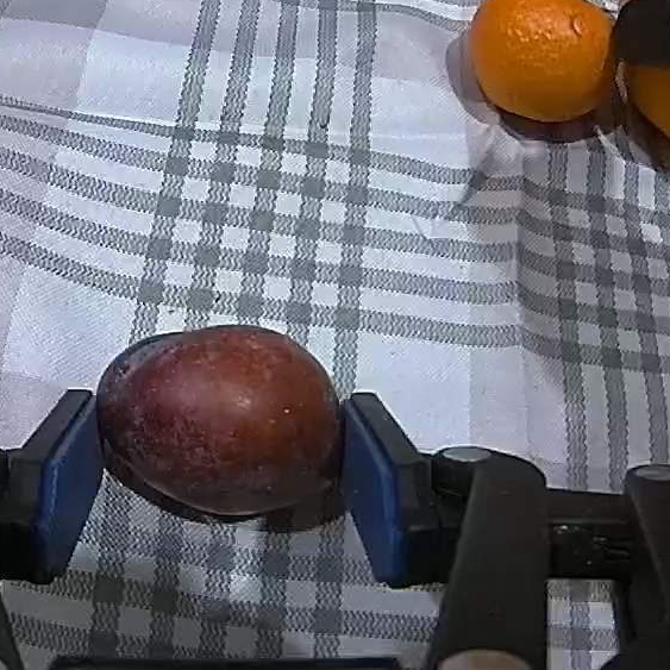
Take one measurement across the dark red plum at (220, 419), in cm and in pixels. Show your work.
Actual size ≈ 3.3 cm
Edges: (220, 326), (220, 520)
Apparent size = 520 - 326 = 194 px
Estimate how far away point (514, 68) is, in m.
0.209
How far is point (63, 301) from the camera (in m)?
0.182
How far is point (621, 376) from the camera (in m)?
0.188
